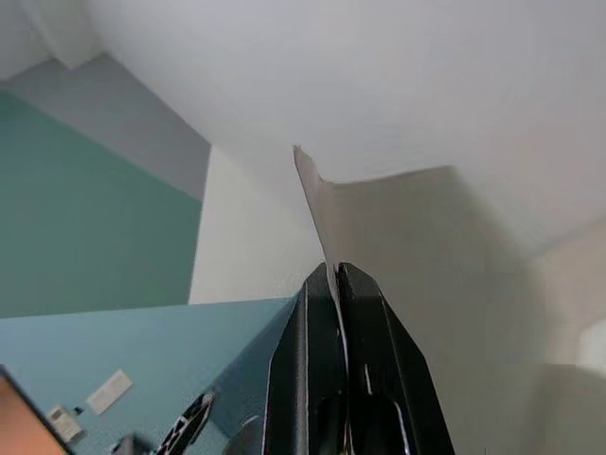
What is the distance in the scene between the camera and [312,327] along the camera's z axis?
0.077 meters

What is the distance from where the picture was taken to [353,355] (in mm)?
72

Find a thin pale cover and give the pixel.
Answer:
(317, 199)

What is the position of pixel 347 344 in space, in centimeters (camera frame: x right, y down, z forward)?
(0.9, 2.4, 7.6)

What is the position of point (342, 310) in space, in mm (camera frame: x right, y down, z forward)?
(9, 19, 84)

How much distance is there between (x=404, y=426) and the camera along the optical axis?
62 millimetres

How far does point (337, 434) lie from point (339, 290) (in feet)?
0.106

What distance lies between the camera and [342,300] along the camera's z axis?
0.087m

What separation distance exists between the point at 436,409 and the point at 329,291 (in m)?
0.033

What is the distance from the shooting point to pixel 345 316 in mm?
82

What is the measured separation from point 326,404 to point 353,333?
15 millimetres

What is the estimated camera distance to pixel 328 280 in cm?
9.4

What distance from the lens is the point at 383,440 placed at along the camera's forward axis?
6.4cm

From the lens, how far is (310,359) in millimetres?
70
